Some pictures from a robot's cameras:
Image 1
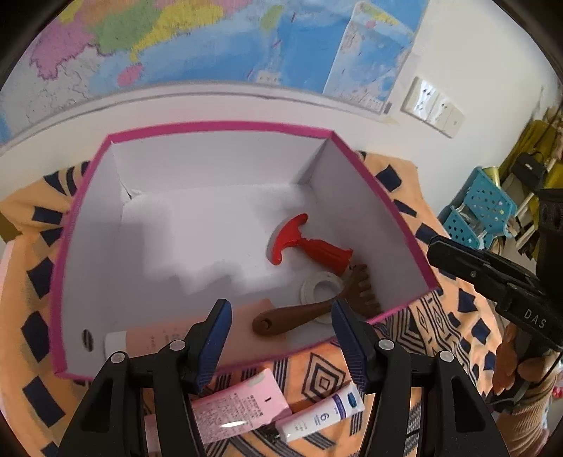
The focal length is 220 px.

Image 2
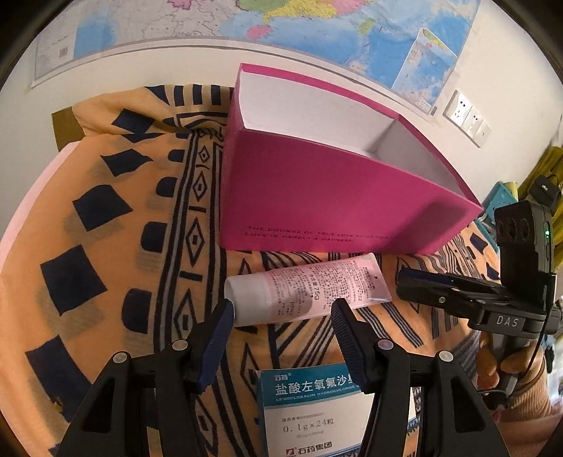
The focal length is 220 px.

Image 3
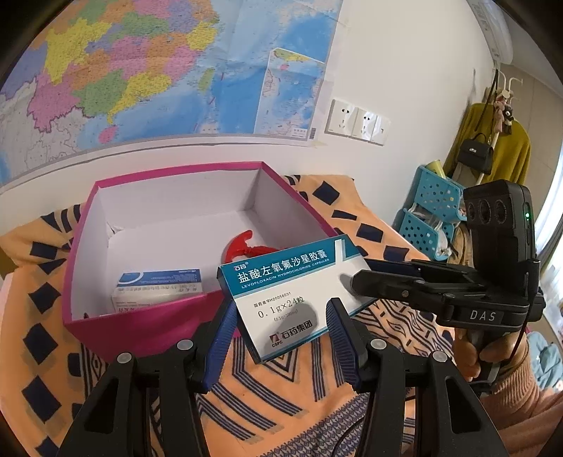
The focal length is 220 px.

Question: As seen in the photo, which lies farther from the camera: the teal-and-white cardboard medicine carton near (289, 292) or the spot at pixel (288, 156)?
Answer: The spot at pixel (288, 156)

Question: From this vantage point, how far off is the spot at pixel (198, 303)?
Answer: 5.8 in

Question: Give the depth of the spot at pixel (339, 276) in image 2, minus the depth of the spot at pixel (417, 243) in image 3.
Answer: -26.4 in

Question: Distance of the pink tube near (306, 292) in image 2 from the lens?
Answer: 5.4 in

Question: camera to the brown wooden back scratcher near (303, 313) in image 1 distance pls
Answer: 7.6 in

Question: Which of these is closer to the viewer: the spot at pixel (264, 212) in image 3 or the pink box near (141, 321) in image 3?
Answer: The pink box near (141, 321) in image 3

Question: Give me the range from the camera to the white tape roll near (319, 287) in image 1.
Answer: 9.4 in

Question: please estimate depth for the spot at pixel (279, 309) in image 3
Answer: 4.8 in

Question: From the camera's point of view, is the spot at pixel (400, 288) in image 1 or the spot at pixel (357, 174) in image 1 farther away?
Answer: The spot at pixel (357, 174) in image 1

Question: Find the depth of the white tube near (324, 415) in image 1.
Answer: 5.8 in

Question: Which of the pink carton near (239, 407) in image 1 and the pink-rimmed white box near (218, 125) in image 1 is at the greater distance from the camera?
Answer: The pink-rimmed white box

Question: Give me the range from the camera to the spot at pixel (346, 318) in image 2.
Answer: 3.7 in

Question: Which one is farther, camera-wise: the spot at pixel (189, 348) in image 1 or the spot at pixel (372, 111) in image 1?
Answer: The spot at pixel (372, 111) in image 1

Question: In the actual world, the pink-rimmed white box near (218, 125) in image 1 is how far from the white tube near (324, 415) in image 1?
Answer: 12.2 in

